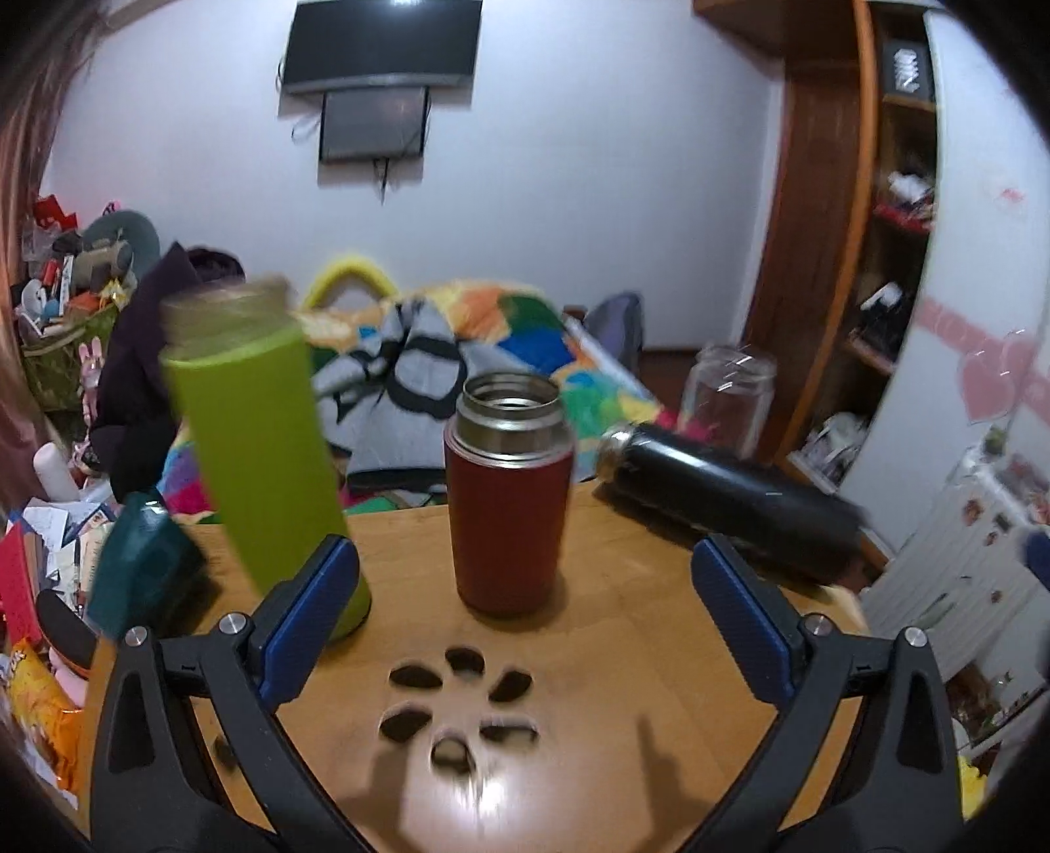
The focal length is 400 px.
If the red cup at (507, 496) is nudged a bit to the right in the camera view, does the horizontal gap between it and the green cup at (256, 446) shrink?
=> No
If the black cup at (729, 502) and the flower-shaped cut-out swapped places, which way would the flower-shaped cut-out have to move across the image, right or left?
=> Right
Towing the flower-shaped cut-out and the black cup at (729, 502) away from the lens together, is the flower-shaped cut-out the trailing one?
=> Yes
From the camera's view, which side of the flower-shaped cut-out faces away from the black cup at (729, 502), left or right, so a sideways reach there won't hit the black cup at (729, 502)?
=> Left
A curtain is lowered over the photo from its top edge. Which of the green cup at (256, 446) or the flower-shaped cut-out gets covered first?
=> The green cup
Scanning this photo from top to bottom, which of the red cup at (507, 496) or the flower-shaped cut-out do you reach last?
=> The flower-shaped cut-out
